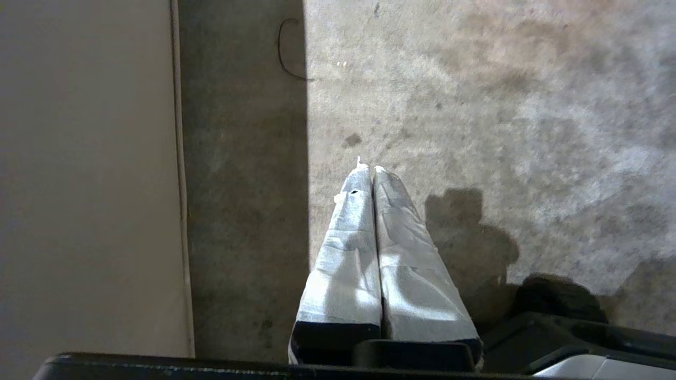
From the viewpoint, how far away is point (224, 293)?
1.822 feet

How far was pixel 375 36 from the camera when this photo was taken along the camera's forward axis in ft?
1.657

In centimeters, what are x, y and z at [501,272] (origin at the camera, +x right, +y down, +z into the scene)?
(26.5, 12.5, 55.3)

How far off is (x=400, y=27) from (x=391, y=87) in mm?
89

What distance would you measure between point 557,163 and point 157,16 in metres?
0.566

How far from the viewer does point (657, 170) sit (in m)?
0.531

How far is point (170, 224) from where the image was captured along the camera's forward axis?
323 millimetres

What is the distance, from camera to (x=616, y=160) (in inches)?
20.82

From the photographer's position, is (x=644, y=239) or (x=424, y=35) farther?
(x=644, y=239)

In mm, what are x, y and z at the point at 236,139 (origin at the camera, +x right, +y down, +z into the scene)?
(-158, -87, 523)

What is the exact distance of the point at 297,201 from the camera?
537mm

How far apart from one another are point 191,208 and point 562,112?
1.943 ft

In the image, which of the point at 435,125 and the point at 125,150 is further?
the point at 435,125

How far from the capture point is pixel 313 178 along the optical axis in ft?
1.747

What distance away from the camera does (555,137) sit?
52.4 centimetres

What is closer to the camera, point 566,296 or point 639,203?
point 566,296

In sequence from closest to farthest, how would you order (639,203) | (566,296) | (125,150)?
(125,150) → (566,296) → (639,203)

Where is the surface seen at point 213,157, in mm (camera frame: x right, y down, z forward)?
(-193, -60, 526)

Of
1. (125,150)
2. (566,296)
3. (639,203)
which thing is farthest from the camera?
(639,203)

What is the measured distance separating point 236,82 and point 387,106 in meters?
0.231

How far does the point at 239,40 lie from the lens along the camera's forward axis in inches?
19.86

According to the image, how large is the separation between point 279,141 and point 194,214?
0.177 m

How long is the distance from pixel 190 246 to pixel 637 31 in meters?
0.754
